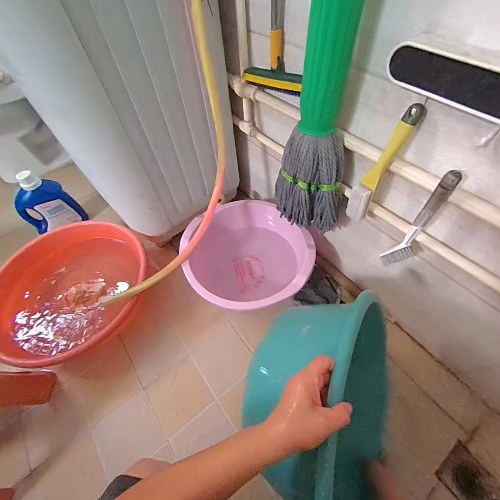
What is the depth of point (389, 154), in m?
0.454
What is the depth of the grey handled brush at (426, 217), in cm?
47.4
